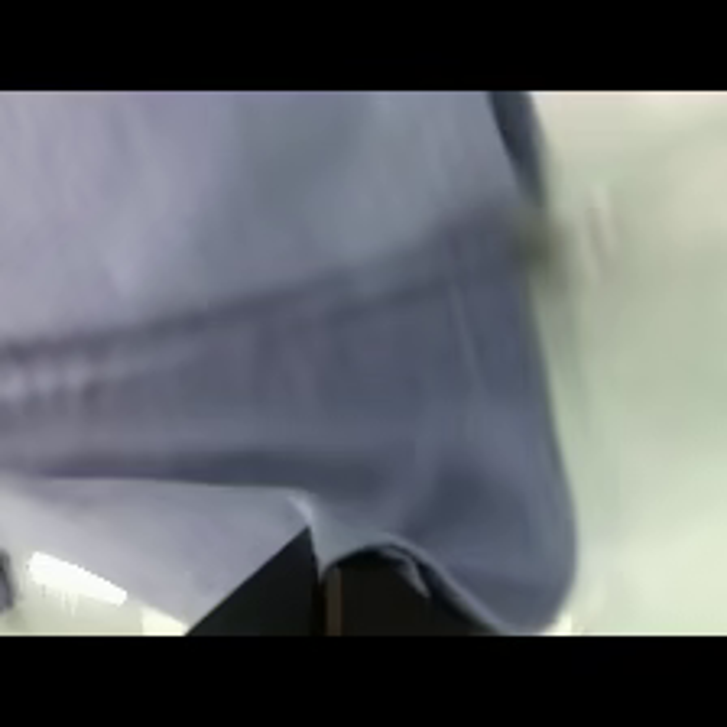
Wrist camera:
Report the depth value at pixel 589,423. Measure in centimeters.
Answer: 19.0 centimeters
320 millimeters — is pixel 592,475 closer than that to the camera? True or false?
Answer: true
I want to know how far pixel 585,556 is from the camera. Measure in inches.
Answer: 8.0 inches
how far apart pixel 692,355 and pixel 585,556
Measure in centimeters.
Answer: 6.5 centimeters
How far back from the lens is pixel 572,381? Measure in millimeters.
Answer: 190 millimeters
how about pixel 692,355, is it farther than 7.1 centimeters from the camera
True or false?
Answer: true
